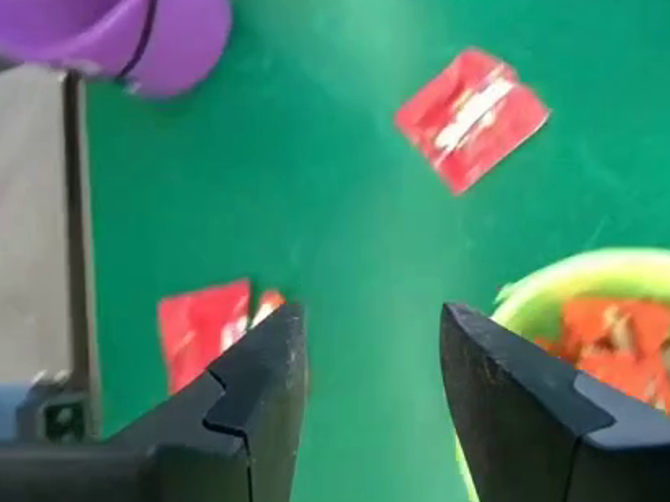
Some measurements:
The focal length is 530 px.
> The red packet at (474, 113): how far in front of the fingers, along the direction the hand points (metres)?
about 0.271 m
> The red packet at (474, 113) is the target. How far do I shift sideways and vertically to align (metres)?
0.083 m right, then 0.011 m up
